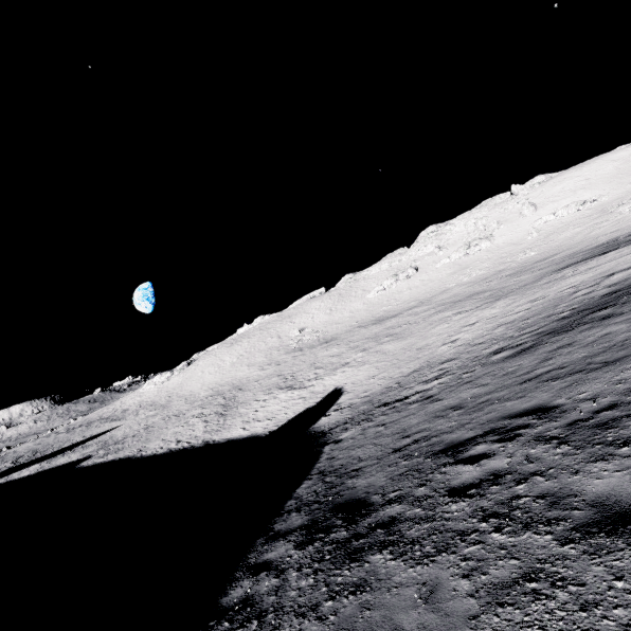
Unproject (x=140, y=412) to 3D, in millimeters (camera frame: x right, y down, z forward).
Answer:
(-33808, 18842, 65402)

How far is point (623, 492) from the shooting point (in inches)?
139

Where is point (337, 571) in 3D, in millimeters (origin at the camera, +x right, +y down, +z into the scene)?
(298, 3487, 4557)

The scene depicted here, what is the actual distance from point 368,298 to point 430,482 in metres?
70.0

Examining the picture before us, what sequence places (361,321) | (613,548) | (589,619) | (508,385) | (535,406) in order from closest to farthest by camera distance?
(589,619) → (613,548) → (535,406) → (508,385) → (361,321)

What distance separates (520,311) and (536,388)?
17.2m

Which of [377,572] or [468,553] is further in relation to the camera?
[377,572]

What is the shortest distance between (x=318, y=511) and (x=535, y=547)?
4.92 m

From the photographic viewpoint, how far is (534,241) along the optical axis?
2248 inches

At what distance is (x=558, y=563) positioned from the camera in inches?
118

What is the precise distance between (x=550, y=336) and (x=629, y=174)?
6510cm

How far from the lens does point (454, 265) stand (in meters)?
67.7

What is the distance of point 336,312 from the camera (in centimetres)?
7492

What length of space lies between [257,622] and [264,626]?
0.65 ft

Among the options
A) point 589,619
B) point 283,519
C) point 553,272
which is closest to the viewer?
point 589,619

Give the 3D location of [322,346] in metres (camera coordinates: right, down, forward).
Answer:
(1.19, 5.35, 56.77)

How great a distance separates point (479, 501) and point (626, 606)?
7.53 feet

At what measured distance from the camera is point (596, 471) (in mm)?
4067

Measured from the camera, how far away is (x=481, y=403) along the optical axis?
9604mm

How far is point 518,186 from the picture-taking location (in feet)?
243

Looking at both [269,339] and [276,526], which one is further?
[269,339]

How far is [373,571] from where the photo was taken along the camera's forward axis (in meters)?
4.18

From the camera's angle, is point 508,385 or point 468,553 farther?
point 508,385
